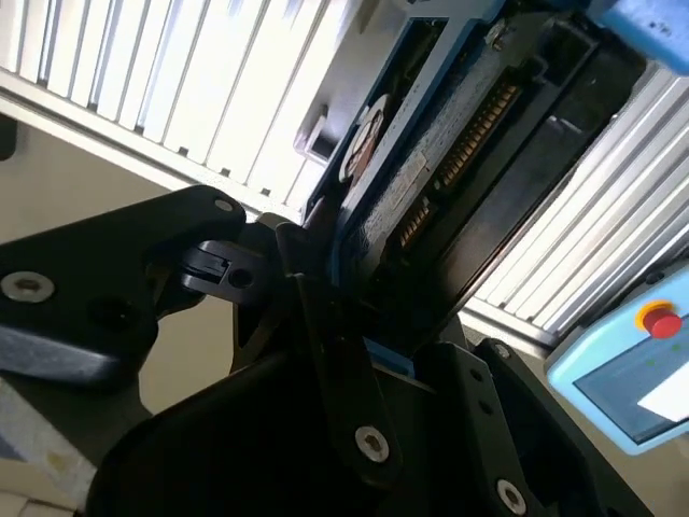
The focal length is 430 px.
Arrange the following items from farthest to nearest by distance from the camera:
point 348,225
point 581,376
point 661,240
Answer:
point 581,376 → point 661,240 → point 348,225

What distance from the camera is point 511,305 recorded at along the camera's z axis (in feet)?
1.50

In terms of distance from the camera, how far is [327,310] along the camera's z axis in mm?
93

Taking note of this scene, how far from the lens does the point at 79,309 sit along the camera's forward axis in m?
0.07

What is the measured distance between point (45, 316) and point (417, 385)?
0.240 ft

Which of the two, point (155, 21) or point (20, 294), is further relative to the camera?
point (155, 21)

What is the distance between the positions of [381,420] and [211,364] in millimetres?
1490

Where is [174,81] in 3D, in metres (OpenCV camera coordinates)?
(-0.139, -0.145, 0.352)

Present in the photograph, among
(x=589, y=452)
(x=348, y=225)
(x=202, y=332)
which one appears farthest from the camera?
(x=202, y=332)

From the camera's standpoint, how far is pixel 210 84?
353mm

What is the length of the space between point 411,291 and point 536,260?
0.37 meters

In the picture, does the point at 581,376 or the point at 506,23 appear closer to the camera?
the point at 506,23

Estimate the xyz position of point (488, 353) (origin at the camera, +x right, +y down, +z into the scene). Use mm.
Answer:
(40, 27, 117)

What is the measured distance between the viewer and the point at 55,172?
4.128 ft

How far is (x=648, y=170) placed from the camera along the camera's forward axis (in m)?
0.38

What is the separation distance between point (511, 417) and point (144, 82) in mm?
373

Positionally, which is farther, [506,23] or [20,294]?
[506,23]

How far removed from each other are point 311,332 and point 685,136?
428 millimetres

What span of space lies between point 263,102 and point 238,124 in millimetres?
30

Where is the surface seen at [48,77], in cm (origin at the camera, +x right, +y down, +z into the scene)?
(-24.6, -15.0, 35.3)

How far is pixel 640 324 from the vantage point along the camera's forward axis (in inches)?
16.46

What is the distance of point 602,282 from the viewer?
44.2 centimetres

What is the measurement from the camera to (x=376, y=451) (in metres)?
0.07
